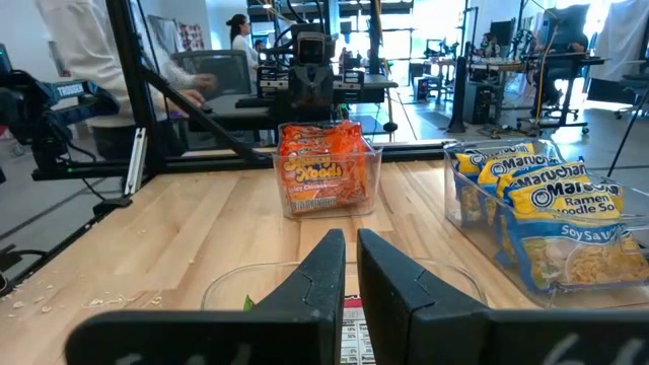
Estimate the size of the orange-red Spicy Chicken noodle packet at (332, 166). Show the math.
Physical span: about 13.4 cm
Endpoints: (280, 170), (364, 164)
Apparent span = sqrt((364 - 280)^2 + (170 - 164)^2) = 84 px
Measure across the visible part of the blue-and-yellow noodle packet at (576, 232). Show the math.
Physical span: about 10.8 cm
Endpoints: (572, 180), (581, 287)
Apparent span = sqrt((581 - 572)^2 + (287 - 180)^2) = 107 px
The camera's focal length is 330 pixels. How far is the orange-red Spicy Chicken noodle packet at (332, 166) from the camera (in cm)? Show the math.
Distance from the camera = focal length * physical span / apparent span = 330 * 13.4 / 84 = 52.6 cm
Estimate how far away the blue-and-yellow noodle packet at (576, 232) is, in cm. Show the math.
Distance from the camera = focal length * physical span / apparent span = 330 * 10.8 / 107 = 33.3 cm
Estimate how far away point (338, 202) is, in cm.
53.5
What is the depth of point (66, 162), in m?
0.77
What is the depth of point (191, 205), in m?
0.59
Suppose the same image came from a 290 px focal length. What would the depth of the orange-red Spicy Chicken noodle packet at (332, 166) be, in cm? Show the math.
Distance from the camera = focal length * physical span / apparent span = 290 * 13.4 / 84 = 46.3 cm
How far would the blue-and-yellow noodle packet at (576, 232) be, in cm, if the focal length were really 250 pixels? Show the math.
Distance from the camera = focal length * physical span / apparent span = 250 * 10.8 / 107 = 25.2 cm
